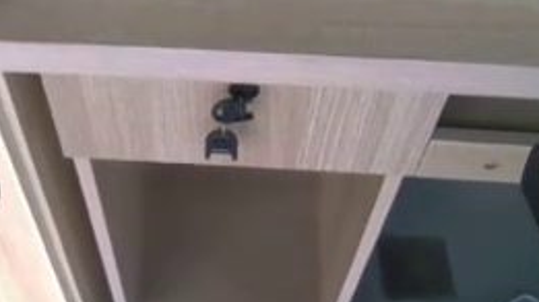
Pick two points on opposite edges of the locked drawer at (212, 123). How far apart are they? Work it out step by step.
Real size ≈ 28.4 cm
Edge pixels: (52, 115), (428, 134)
Apparent size = sqrt((428 - 52)^2 + (134 - 115)^2) = 376 px
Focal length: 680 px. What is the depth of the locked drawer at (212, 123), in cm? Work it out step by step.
Depth = focal length * real size / apparent size = 680 * 28.4 / 376 = 51.4 cm
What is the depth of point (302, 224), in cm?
104.3
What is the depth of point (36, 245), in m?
0.672
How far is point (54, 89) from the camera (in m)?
0.492
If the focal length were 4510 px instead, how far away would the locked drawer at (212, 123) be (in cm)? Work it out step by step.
Depth = focal length * real size / apparent size = 4510 * 28.4 / 376 = 340.6 cm
